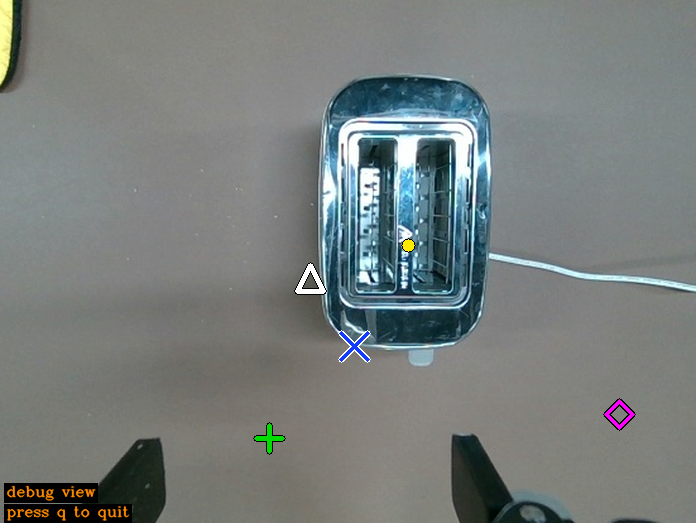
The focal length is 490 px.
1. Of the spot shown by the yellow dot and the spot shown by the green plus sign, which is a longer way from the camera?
The spot shown by the green plus sign.
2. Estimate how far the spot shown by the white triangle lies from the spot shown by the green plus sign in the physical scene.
22.4 cm.
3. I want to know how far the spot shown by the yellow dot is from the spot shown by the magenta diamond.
42.4 cm.
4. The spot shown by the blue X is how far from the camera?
63.7 cm.
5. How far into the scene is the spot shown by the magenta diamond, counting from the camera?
64.5 cm.
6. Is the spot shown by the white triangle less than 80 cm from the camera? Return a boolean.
True
